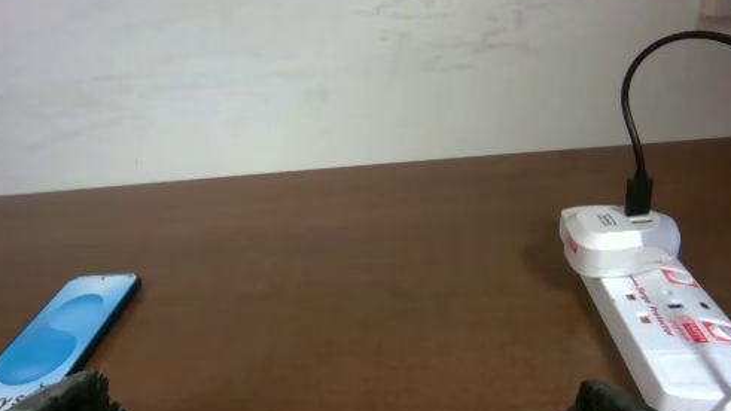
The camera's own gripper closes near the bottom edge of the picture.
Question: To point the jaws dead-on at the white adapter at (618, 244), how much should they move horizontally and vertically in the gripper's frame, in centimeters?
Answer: 18.5 cm to the right and 7.8 cm down

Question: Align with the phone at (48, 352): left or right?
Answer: left

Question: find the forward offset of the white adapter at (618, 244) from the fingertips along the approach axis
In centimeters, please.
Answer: around 21.9 cm

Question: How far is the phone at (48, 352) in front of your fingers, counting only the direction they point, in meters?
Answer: around 0.219 m

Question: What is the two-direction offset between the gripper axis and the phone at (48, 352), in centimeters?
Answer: 22.8 cm to the left and 17.2 cm down

